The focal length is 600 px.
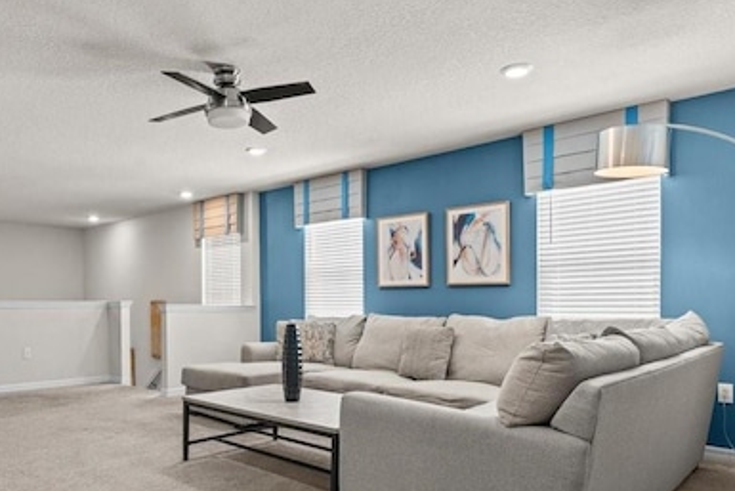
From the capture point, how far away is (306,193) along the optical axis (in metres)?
6.68

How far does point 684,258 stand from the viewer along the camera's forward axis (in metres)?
4.23

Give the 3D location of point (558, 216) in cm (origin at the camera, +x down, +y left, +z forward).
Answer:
(-20, -146, 486)

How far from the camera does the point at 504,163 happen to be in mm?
5218

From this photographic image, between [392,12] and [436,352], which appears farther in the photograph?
[436,352]

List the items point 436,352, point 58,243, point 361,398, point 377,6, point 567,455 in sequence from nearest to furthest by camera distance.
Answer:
point 567,455 < point 361,398 < point 377,6 < point 436,352 < point 58,243

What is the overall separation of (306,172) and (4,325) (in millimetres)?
3734

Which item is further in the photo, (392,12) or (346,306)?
(346,306)

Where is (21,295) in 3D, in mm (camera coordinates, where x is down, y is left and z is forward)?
(837, 5855, 9661)

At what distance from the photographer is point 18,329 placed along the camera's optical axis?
6.38m

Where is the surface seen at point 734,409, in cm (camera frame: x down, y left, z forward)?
(106, -232, 397)

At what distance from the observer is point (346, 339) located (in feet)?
17.8

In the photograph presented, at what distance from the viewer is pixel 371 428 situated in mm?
2358

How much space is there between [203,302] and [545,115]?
5.15m

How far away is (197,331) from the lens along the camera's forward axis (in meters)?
6.63

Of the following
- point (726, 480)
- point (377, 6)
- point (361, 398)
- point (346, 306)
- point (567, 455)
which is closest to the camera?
point (567, 455)

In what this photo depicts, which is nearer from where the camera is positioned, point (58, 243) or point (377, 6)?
point (377, 6)

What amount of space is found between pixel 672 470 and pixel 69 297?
10.0m

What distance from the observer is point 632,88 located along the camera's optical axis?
4118 millimetres

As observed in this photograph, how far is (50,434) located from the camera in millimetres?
4245

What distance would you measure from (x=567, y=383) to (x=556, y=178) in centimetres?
308

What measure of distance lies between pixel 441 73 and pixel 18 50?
2371 mm

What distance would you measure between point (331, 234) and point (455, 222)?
1586 millimetres
